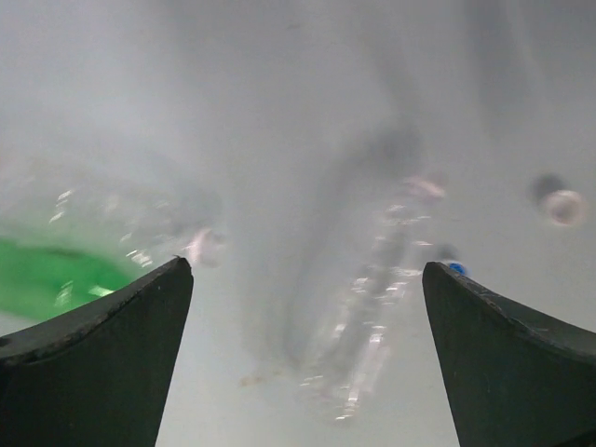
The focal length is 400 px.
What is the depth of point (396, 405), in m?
0.342
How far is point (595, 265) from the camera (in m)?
0.349
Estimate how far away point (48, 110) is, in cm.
35.7
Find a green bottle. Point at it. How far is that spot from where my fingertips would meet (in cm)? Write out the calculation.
Where the fingertips would meet: at (304, 272), depth ≈ 14.9 cm
Green bottle: at (27, 281), depth ≈ 29.7 cm
Ahead = object depth - fingertip depth = 29.7 - 14.9 = 14.8 cm
Right of the fingertips ≈ -21.0 cm
Down from the fingertips ≈ 2.5 cm
Total distance = √(ahead² + right² + down²) = √(14.8² + (-21.0)² + 2.5²) = 25.8 cm
